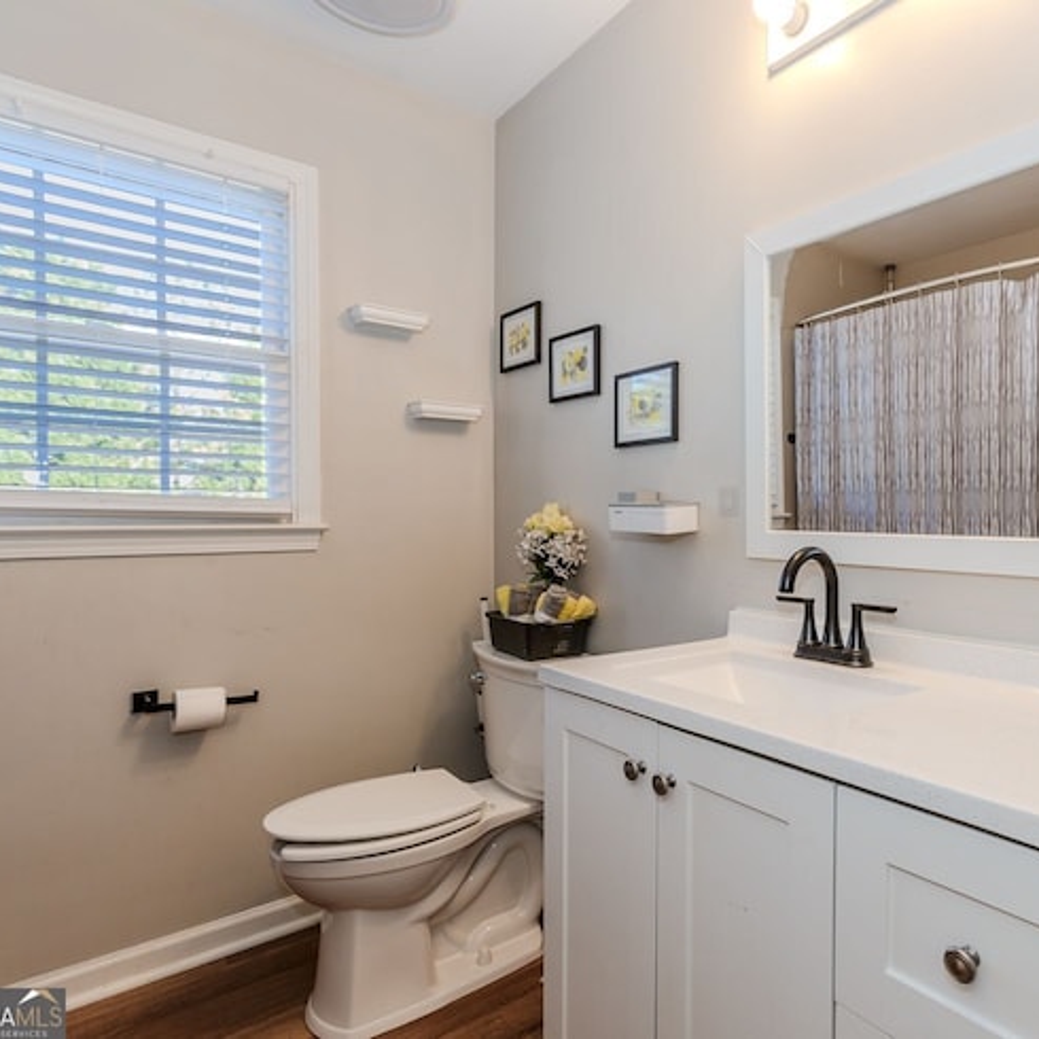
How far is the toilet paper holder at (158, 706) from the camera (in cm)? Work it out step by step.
Endpoints: (130, 703), (259, 695)
Actual size ≈ 33.2 cm
Size in the image = √((259 − 130)² + (703 − 695)²) = 129 px
Focal length ≈ 720 px
Distance from the camera = focal length × actual size / size in the image = 720 × 33.2 / 129 = 185.3 cm
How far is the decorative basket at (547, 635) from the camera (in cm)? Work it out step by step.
Endpoints: (489, 634), (588, 641)
Actual size ≈ 27.1 cm
Size in the image = √((588 − 489)² + (641 − 634)²) = 99 px
Distance from the camera = focal length × actual size / size in the image = 720 × 27.1 / 99 = 197.1 cm
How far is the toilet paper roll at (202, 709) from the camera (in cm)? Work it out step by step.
Endpoints: (173, 710), (227, 710)
Actual size ≈ 13.9 cm
Size in the image = 227 − 173 = 54 px
Distance from the camera = focal length × actual size / size in the image = 720 × 13.9 / 54 = 185.3 cm
